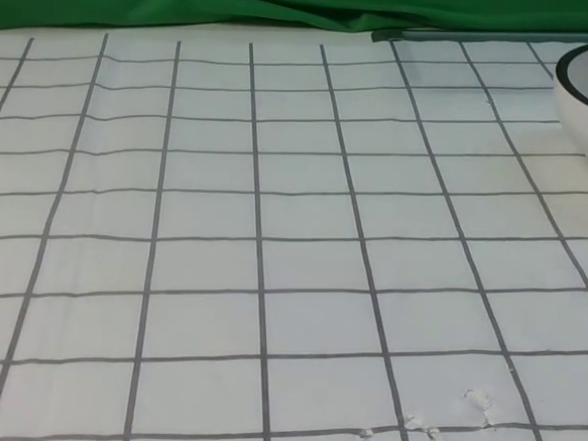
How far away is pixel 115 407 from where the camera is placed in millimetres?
323

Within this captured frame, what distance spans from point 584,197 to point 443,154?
7.7cm

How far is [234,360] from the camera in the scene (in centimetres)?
34.4

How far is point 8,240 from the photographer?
403 millimetres

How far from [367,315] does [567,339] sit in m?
0.080

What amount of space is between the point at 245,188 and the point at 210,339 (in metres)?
0.112

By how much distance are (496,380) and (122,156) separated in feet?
0.748

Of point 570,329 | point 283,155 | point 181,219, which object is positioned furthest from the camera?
point 283,155

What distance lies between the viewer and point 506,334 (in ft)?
1.186

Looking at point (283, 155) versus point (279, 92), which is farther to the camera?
point (279, 92)

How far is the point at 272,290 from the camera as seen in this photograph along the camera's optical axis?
0.381 m

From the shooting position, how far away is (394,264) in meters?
0.399

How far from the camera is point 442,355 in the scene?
1.148 feet

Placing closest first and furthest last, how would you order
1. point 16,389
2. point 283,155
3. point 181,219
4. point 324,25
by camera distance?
point 16,389 → point 181,219 → point 283,155 → point 324,25

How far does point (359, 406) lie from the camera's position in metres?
0.326

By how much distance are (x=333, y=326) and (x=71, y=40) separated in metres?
0.318

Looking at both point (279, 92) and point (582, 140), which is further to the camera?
point (279, 92)

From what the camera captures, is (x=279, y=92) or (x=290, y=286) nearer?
(x=290, y=286)

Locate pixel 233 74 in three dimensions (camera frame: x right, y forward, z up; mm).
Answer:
(-37, 556, 90)

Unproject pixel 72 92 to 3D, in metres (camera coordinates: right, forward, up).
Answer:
(-0.127, 0.528, 0.074)

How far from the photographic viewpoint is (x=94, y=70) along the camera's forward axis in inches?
21.75

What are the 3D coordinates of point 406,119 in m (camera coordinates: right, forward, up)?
(0.064, 0.515, 0.058)

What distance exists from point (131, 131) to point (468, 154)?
0.181 m
